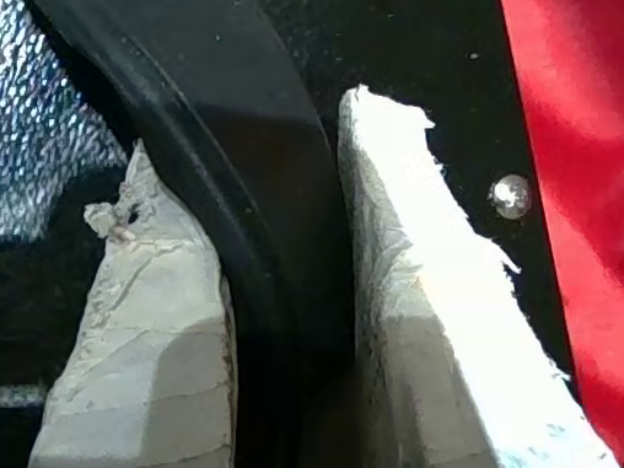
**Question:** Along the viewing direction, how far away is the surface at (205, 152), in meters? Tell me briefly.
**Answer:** Relative to the camera, the surface at (205, 152) sits at a depth of 0.107 m.

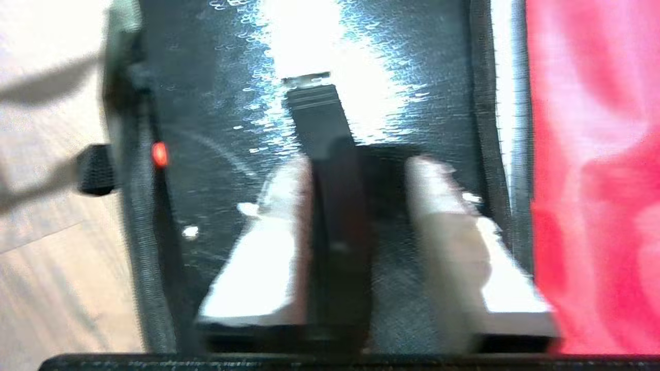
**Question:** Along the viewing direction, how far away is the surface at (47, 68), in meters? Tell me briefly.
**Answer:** Relative to the camera, the surface at (47, 68) sits at a depth of 0.323 m.

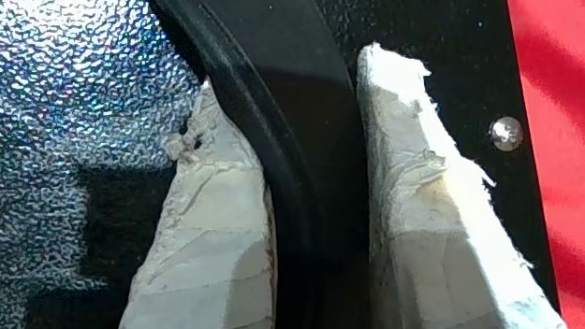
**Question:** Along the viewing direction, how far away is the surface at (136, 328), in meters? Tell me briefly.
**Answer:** Relative to the camera, the surface at (136, 328) sits at a depth of 0.081 m.

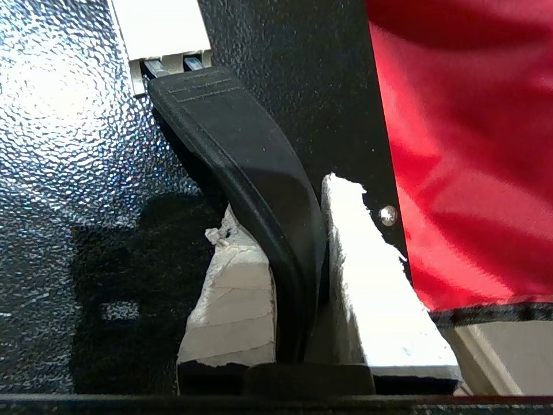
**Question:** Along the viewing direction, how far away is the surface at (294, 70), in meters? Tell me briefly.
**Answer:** Relative to the camera, the surface at (294, 70) sits at a depth of 0.148 m.

